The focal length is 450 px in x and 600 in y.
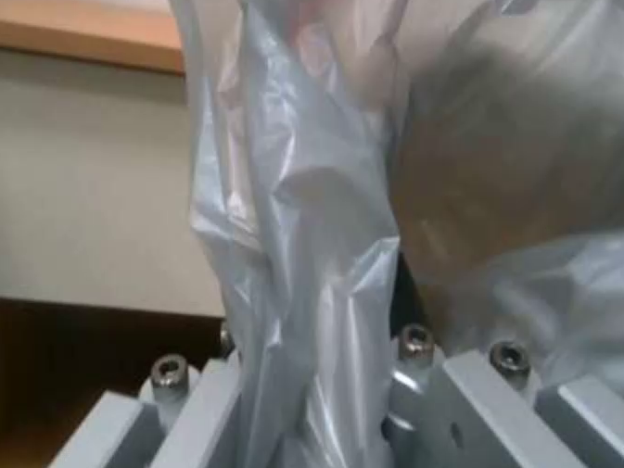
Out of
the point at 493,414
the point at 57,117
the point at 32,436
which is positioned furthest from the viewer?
the point at 32,436

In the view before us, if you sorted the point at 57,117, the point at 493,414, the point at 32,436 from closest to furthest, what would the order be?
1. the point at 493,414
2. the point at 57,117
3. the point at 32,436

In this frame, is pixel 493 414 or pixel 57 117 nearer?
pixel 493 414

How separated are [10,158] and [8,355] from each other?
0.283 metres

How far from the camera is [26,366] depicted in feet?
1.857

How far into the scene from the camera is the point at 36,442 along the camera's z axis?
0.515 m

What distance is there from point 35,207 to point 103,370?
0.347 m

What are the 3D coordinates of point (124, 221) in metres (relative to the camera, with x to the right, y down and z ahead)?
(-0.147, -0.007, 0.344)

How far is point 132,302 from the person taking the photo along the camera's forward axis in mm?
363

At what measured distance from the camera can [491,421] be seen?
8.0 centimetres

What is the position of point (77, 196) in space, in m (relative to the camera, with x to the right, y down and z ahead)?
(-0.180, -0.022, 0.332)

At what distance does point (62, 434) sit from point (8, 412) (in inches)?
2.63

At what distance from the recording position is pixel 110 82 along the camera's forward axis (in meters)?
0.312

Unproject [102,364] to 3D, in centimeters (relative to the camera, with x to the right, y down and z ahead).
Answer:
(-30.2, 14.2, 63.4)

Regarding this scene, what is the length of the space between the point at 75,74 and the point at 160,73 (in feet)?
0.198

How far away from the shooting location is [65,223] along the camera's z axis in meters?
0.337

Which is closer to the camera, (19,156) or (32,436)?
(19,156)

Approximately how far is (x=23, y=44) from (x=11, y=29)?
10mm

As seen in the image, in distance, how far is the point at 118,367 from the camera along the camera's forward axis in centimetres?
63.8

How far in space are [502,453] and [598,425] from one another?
1.8 centimetres

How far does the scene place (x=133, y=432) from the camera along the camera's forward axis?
83 mm

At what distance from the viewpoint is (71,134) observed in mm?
319
